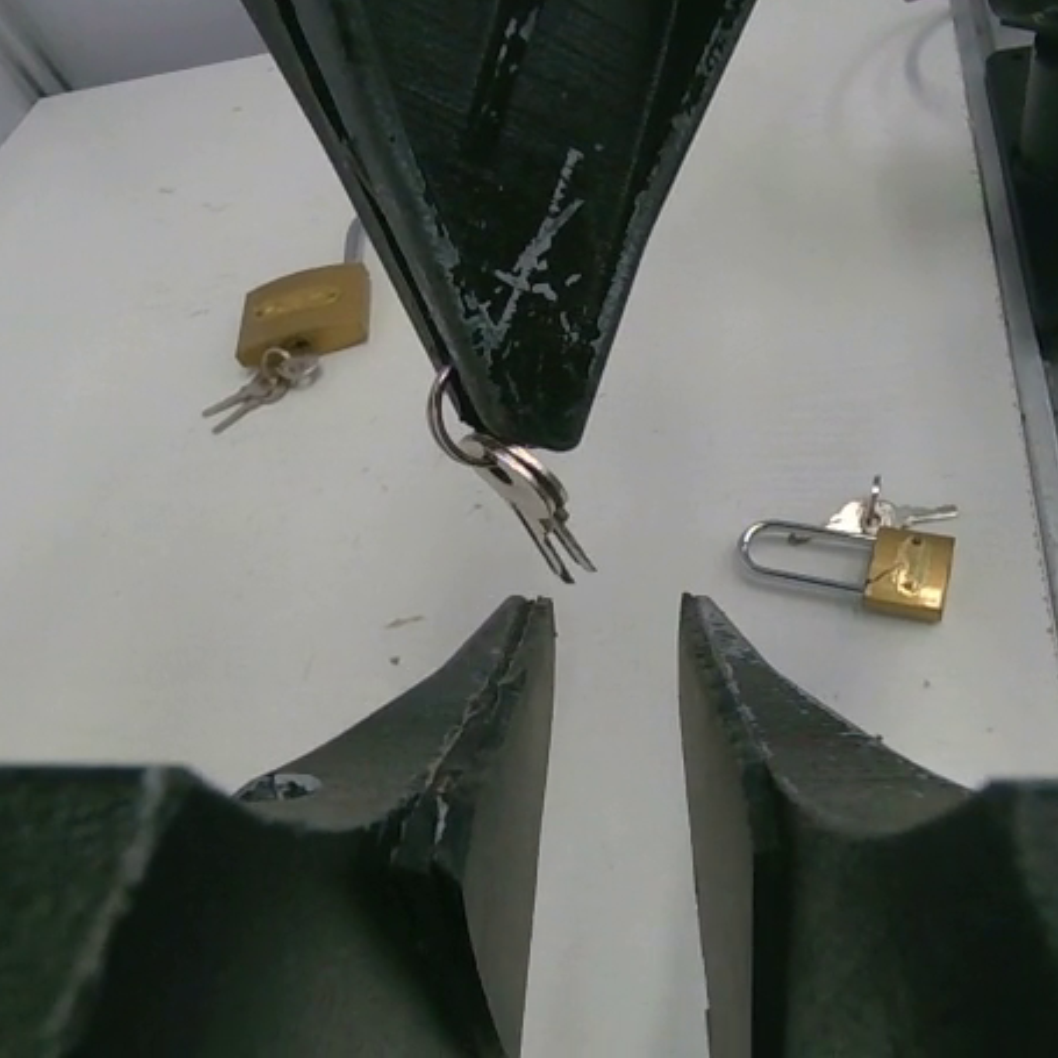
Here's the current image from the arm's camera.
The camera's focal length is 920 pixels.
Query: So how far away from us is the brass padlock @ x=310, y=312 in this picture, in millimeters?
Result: 457
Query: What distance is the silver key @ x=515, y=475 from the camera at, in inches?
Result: 4.6
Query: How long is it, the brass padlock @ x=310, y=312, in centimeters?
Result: 6.8
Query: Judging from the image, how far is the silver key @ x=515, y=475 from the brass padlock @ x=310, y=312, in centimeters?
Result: 38.0
